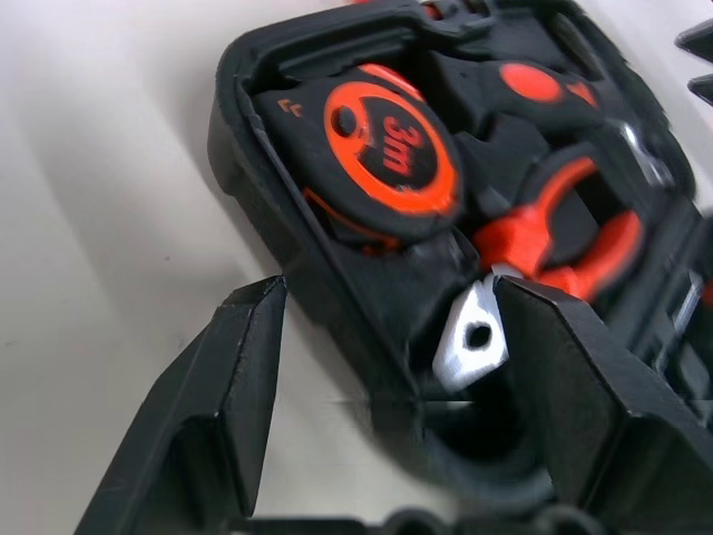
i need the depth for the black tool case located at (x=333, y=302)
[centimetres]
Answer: 10.8
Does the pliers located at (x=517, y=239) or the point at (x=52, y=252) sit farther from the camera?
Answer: pliers located at (x=517, y=239)
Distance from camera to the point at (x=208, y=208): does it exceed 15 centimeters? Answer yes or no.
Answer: no
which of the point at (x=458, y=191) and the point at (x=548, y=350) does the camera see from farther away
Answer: point at (x=458, y=191)
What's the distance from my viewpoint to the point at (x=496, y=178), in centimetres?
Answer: 14.5
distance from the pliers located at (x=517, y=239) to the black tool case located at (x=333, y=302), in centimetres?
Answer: 6.5
